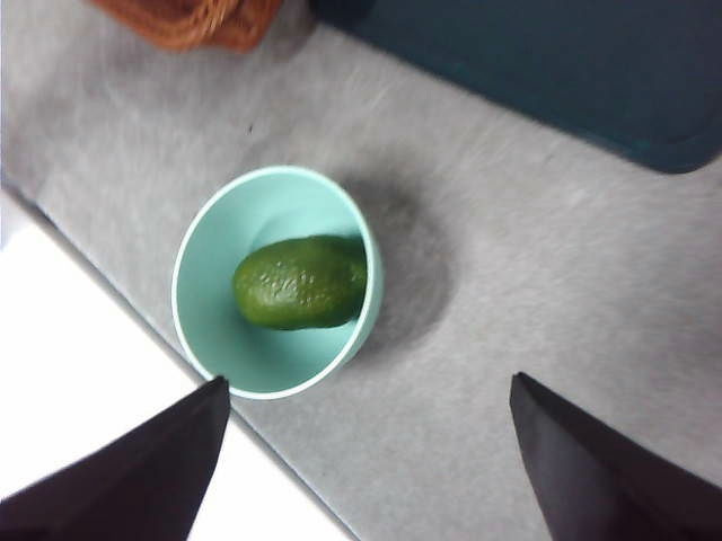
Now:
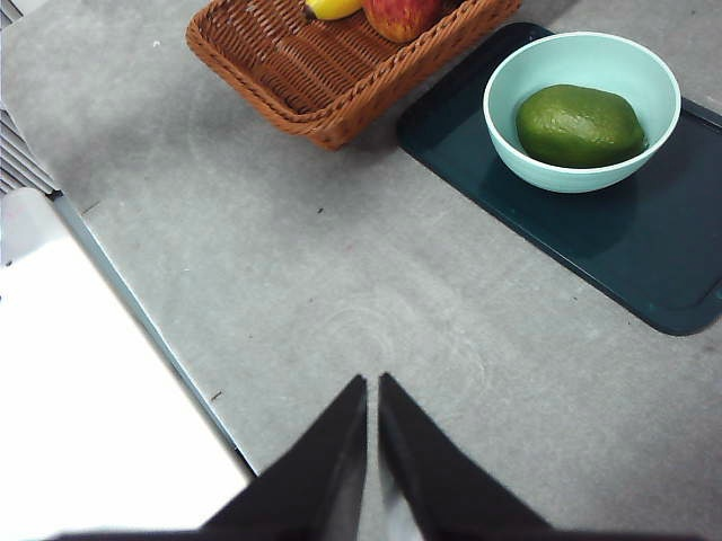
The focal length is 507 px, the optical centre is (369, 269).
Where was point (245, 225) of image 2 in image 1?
[181, 168]
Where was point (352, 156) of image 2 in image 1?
[270, 50]
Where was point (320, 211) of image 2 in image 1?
[251, 129]
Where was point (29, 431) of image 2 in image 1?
[50, 419]
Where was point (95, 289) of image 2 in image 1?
[66, 272]
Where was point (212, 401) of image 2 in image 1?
hidden
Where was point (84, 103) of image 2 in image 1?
[5, 77]
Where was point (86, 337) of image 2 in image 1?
[71, 321]
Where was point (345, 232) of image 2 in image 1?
[281, 147]
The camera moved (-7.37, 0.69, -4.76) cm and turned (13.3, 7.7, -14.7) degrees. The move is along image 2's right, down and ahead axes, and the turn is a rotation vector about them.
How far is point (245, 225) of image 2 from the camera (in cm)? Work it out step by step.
In image 1: (181, 168)
Lens distortion: small
Corrected for the turn = (181, 168) rotated by (-13.3, -7.7, 14.7) degrees = (125, 229)
Disparity in x = 125 − 245 = -120 px
Pixels from centre = 125 − 369 = -244 px
Depth = (focal length × move right − pixels from centre × move ahead) ÷ disparity = (507 × (-7.37) − (-244) × (-4.76)) ÷ (-120) = (-3736.59 − 1161.44) ÷ (-120) = -4898.03 ÷ (-120) = 40.8 cm
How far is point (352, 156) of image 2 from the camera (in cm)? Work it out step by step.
In image 1: (270, 50)
Lens distortion: small
Corrected for the turn = (270, 50) rotated by (-13.3, -7.7, 14.7) degrees = (250, 149)
Disparity in x = 250 − 352 = -102 px
Pixels from centre = 250 − 369 = -119 px
Depth = (focal length × move right − pixels from centre × move ahead) ÷ disparity = (507 × (-7.37) − (-119) × (-4.76)) ÷ (-102) = (-3736.59 − 566.44) ÷ (-102) = -4303.03 ÷ (-102) = 42.2 cm
